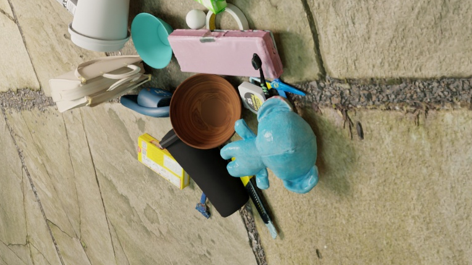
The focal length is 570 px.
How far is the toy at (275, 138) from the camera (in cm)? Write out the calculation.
Edge pixels: (220, 150), (317, 150)
Physical span ~ 17.8 cm
Span in pixels = 317 - 220 = 97 px
Depth = focal length * physical span / span in pixels = 570 * 17.8 / 97 = 104.6 cm
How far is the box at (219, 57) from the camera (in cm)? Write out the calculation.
Edge pixels: (171, 48), (279, 54)
Physical span ~ 20.1 cm
Span in pixels = sqrt((279 - 171)**2 + (54 - 48)**2) = 108 px
Depth = focal length * physical span / span in pixels = 570 * 20.1 / 108 = 106.1 cm
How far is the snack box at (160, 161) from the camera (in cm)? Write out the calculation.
Edge pixels: (137, 143), (189, 179)
Physical span ~ 15.1 cm
Span in pixels = sqrt((189 - 137)**2 + (179 - 143)**2) = 63 px
Depth = focal length * physical span / span in pixels = 570 * 15.1 / 63 = 136.6 cm
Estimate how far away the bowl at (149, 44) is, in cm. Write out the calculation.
Edge pixels: (152, 14), (152, 67)
Physical span ~ 11.1 cm
Span in pixels = 67 - 14 = 53 px
Depth = focal length * physical span / span in pixels = 570 * 11.1 / 53 = 119.4 cm
